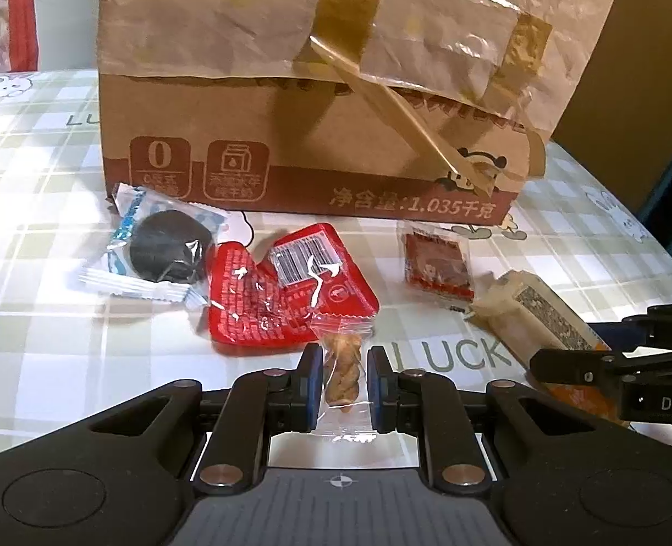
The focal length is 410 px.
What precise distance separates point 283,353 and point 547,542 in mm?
160

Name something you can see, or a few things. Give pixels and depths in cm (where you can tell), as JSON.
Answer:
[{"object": "dark cookie", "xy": [171, 248], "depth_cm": 19.6}, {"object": "table", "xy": [20, 270], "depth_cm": 17.7}, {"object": "clear-wrapped twist", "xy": [342, 375]}, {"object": "red pack", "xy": [290, 292], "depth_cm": 21.0}]

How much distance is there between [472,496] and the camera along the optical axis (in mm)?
56

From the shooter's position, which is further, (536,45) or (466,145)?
(466,145)

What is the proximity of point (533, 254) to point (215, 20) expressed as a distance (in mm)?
279

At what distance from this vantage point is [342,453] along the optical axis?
0.539ft

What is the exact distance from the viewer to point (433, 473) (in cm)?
6.1

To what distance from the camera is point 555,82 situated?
8.60 inches

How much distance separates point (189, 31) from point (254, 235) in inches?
4.89

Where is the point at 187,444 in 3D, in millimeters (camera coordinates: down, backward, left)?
(36, -76, 31)

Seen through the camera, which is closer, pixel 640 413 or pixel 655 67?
pixel 640 413

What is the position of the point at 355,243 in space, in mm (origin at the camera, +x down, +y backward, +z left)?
(-19, -260, -12)

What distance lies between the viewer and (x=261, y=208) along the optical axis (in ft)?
0.825

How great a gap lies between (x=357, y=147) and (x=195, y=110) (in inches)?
3.74

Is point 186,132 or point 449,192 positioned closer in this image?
point 186,132

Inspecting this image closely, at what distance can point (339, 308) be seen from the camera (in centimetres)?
20.7

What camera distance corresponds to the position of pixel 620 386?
14.7 centimetres

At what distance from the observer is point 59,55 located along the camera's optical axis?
83.0 centimetres
